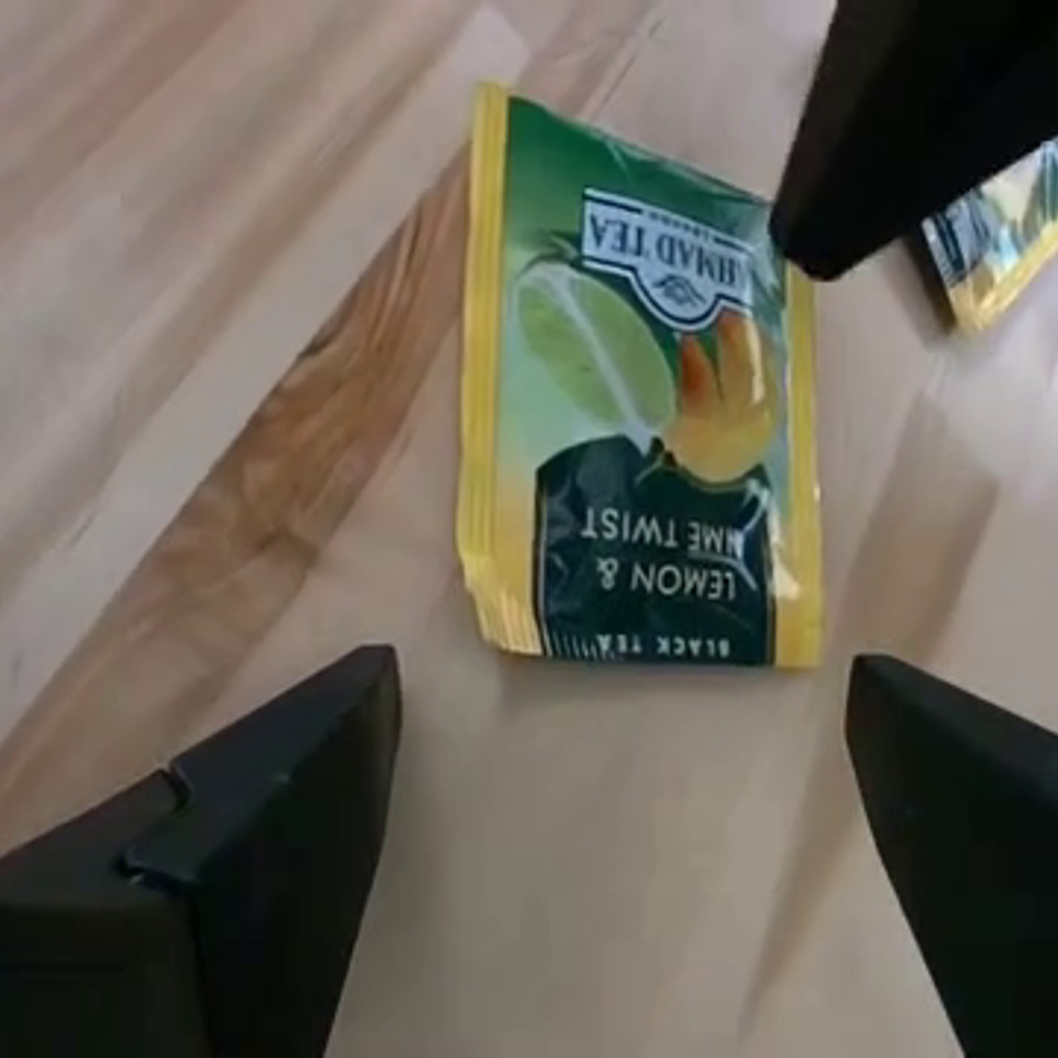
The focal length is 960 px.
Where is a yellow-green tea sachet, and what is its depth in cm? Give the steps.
Pixel: (642, 495)
Opposite edges: (637, 658), (652, 156)
Size in the image = sqrt((652 - 637)^2 + (658 - 156)^2) = 502 px
Actual size ≈ 7.1 cm
Depth = focal length * actual size / size in the image = 960 * 7.1 / 502 = 13.6 cm
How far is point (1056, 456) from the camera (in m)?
0.197
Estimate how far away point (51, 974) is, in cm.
4.3
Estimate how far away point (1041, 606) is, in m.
0.187
